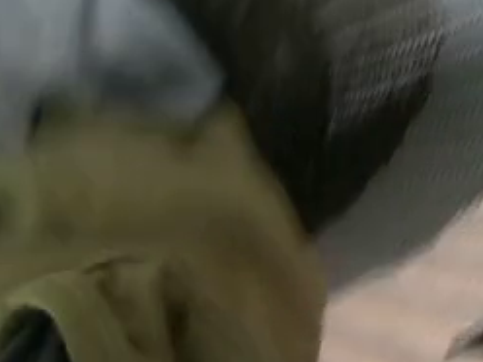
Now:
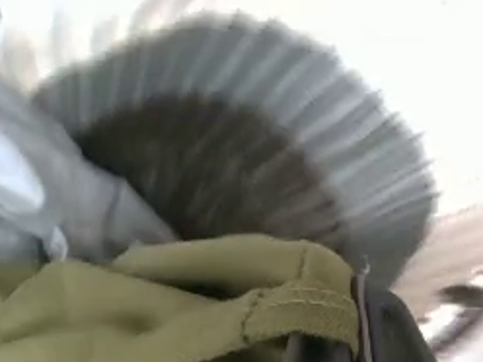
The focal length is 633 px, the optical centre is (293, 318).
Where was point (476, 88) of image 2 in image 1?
out of view
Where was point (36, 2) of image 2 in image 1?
out of view
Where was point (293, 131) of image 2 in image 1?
out of view
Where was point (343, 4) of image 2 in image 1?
out of view
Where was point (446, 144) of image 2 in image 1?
out of view
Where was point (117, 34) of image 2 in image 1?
out of view
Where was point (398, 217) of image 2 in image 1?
out of view
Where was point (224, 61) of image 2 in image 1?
out of view
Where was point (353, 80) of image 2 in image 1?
out of view
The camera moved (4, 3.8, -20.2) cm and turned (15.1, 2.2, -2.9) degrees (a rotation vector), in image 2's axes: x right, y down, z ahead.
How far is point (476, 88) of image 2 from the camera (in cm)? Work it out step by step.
Same point in image 1: out of view, so can't triangulate
Depth by eye ≈ 57.4 cm
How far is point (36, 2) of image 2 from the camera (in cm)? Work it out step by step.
Same point in image 1: out of view, so can't triangulate
Depth by eye ≈ 37.0 cm
